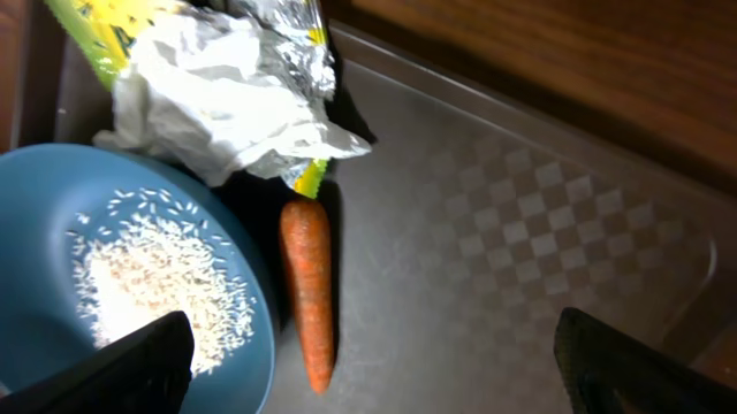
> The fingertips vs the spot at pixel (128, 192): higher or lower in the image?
In the image, the fingertips appear lower than the spot at pixel (128, 192).
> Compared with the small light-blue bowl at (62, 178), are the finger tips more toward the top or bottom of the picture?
The finger tips are closer to the bottom edge than the small light-blue bowl at (62, 178).
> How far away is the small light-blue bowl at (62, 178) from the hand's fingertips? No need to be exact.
Looks like 8 inches.
